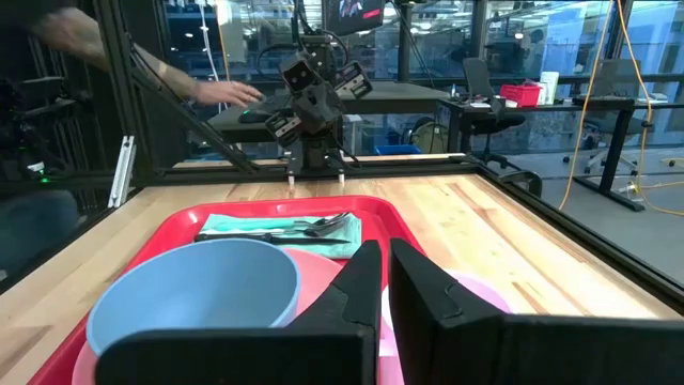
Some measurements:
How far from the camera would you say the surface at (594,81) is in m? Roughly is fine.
2.81 metres.
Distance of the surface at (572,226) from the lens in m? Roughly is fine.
0.50 metres.
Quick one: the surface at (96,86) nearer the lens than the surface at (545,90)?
Yes.
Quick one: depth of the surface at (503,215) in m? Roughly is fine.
0.56 metres.
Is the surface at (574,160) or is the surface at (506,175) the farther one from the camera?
The surface at (574,160).
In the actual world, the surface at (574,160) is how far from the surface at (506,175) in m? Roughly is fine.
3.25 metres.
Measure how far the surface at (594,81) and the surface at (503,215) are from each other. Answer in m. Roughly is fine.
3.03 metres.
